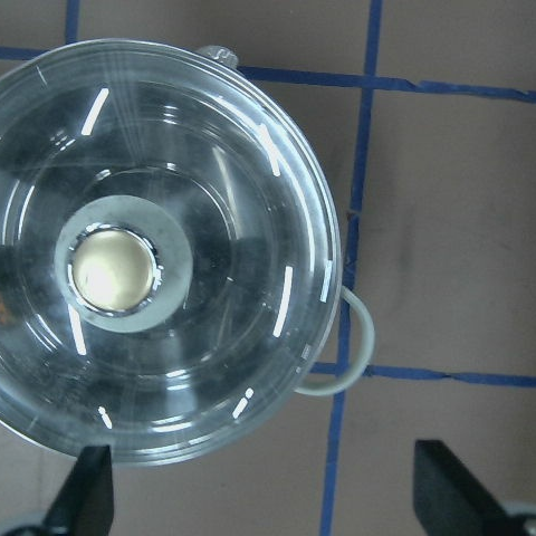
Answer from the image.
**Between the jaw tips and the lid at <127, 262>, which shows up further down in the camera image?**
the jaw tips

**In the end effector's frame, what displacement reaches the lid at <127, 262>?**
left by 0.055 meters, up by 0.054 meters, forward by 0.081 meters

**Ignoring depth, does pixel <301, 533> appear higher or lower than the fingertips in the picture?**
lower

